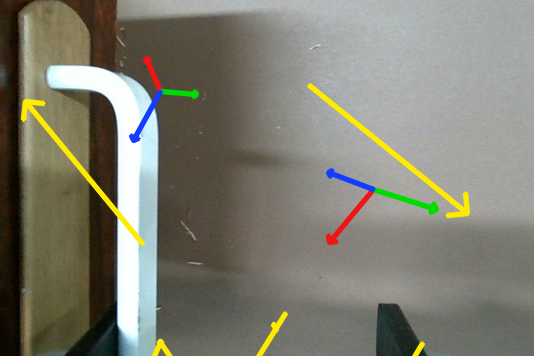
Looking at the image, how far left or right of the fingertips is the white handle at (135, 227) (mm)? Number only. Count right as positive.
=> -34
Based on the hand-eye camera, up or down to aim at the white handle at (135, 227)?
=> up
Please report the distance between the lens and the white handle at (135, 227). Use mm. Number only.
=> 120
